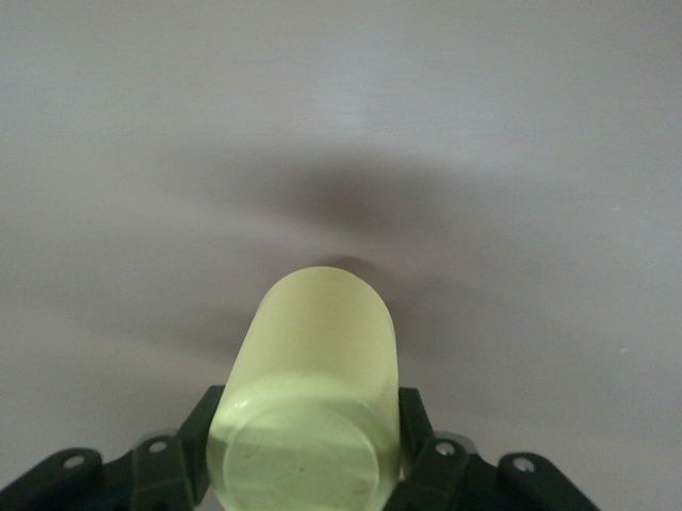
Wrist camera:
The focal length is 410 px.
Comparing the yellow cup at (x=310, y=410) and the surface at (x=3, y=286), the smaller distance from the camera belongs to the yellow cup at (x=310, y=410).
The camera's distance to the surface at (x=550, y=346) comes out to 24.4cm.
The surface at (x=550, y=346) lies at a distance from the yellow cup at (x=310, y=410) of about 18.8cm.
The camera's distance to the surface at (x=140, y=69) comes out to 22.3cm.
The distance from the surface at (x=282, y=143) to the surface at (x=436, y=155) is 8.4cm.
Between the surface at (x=299, y=404) and the surface at (x=436, y=155), the object deeper in the scene is the surface at (x=436, y=155).
